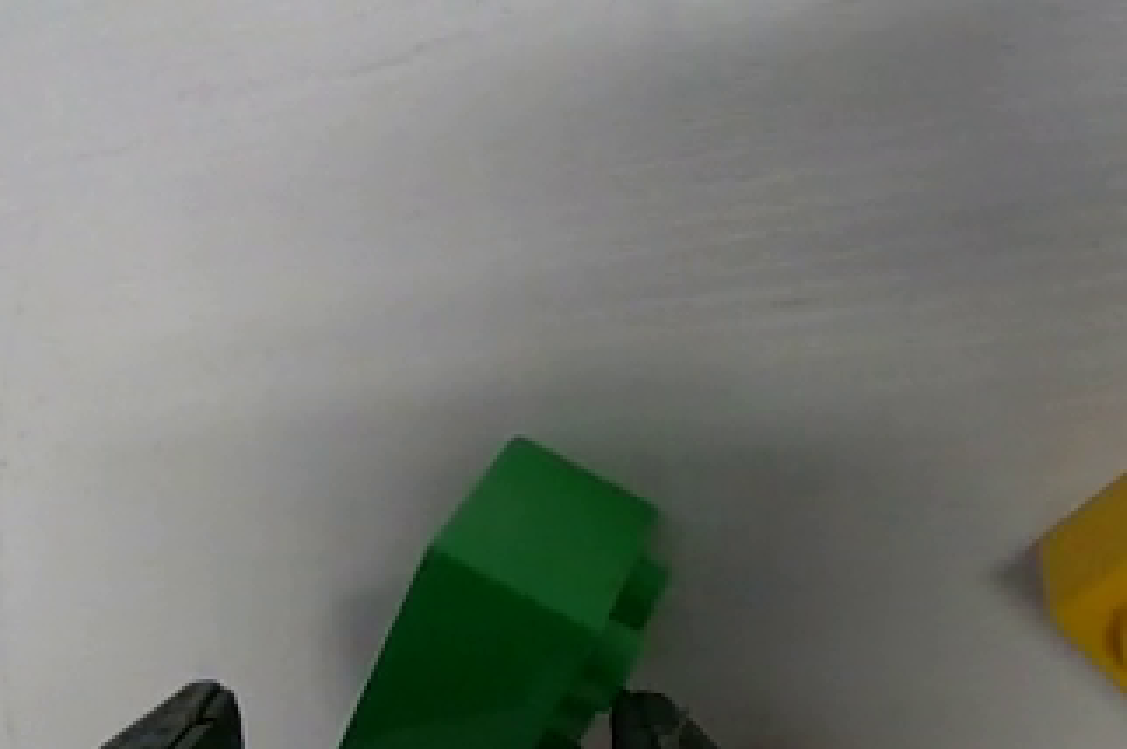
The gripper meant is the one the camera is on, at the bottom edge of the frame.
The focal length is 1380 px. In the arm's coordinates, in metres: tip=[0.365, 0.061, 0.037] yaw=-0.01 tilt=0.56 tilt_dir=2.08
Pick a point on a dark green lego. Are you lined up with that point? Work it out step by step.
Dark green lego: pixel (516, 638)
Spot straight below the gripper: (421, 720)
Error right in the image ≈ 0.011 m
Error up in the image ≈ 0.012 m
Image right, in the arm's axes = (cos(yaw), sin(yaw)) = (cos(-0.01), sin(-0.01)) = (1.000, -0.010)
Image up, in the arm's axes = (-sin(yaw), cos(yaw)) = (0.010, 1.000)
Move = error right · image right + error up · image up = 0.011 · (1.000, -0.010) + 0.012 · (0.010, 1.000) = (0.011, 0.012) m
New position = tip + move = (0.365, 0.061) + (0.011, 0.012) = (0.376, 0.073) m
Length of the move = √(0.011² + 0.012²) = 0.016 m
Lined up (within 0.02 m)? 0.016 < 0.02, so yes
